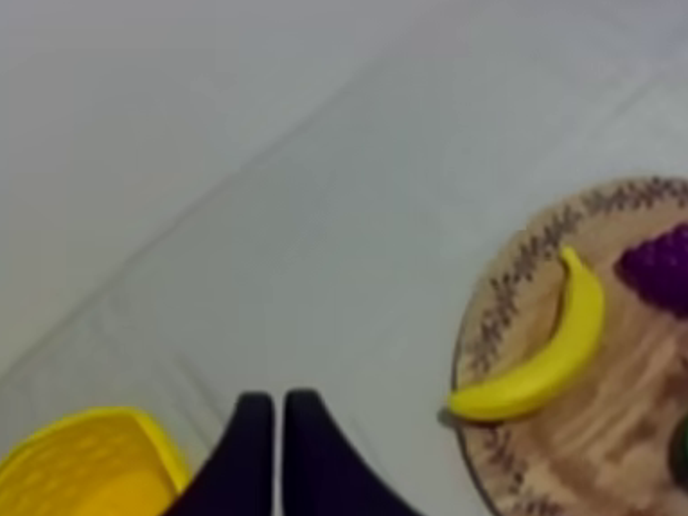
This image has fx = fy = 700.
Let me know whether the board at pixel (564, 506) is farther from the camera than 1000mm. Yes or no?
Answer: No
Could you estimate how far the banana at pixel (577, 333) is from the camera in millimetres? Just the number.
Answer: 473
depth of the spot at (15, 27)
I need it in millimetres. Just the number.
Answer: 432
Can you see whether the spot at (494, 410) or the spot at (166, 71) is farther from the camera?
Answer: spot at (166, 71)
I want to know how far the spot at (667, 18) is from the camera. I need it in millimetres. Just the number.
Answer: 632
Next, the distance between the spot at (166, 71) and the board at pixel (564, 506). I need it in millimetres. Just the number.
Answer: 449
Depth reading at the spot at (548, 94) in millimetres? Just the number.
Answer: 617
